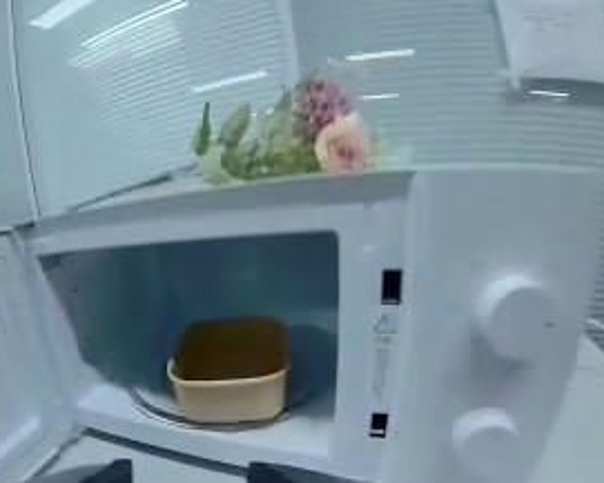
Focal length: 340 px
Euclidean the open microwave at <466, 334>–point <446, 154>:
84.9cm
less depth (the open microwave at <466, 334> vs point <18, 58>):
the open microwave at <466, 334>
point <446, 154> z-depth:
93.3cm
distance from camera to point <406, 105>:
92.9cm
